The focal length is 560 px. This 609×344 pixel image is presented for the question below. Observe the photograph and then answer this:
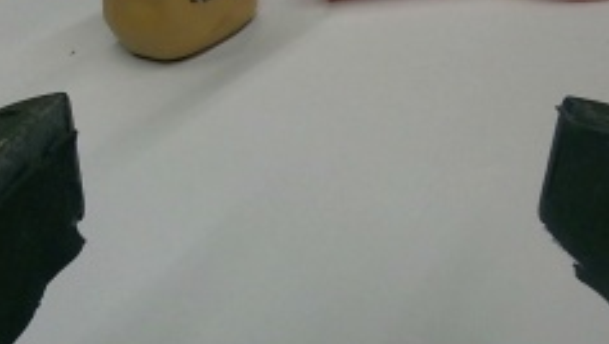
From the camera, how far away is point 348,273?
0.583ft

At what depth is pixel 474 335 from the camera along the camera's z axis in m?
0.160

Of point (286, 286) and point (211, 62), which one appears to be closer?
point (286, 286)

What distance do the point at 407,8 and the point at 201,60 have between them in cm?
11.8

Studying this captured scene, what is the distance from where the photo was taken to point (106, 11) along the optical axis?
279 millimetres

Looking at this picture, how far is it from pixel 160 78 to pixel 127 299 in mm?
132

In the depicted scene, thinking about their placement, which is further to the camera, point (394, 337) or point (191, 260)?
point (191, 260)

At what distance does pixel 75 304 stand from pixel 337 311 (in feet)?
0.270

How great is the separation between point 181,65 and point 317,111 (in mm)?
83

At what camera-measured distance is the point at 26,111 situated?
3.42 inches

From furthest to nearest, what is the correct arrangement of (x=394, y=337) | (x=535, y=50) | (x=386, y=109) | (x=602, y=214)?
(x=535, y=50) → (x=386, y=109) → (x=394, y=337) → (x=602, y=214)

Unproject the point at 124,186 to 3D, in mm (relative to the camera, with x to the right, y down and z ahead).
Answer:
(-70, 5, 214)

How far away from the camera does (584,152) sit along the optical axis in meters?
0.090

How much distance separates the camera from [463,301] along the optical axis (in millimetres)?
168

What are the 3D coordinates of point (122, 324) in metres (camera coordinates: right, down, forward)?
(-0.055, 0.046, 0.168)

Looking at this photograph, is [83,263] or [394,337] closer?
[394,337]

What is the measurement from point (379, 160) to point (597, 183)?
130 millimetres

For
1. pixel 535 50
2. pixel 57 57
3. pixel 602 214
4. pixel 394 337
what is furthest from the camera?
pixel 57 57

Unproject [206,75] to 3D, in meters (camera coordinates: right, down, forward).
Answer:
(-0.048, -0.048, 0.272)

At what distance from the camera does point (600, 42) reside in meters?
0.269

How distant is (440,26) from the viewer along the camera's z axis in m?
0.292

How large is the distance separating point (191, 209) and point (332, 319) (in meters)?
0.069

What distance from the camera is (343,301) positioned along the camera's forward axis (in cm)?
17.0
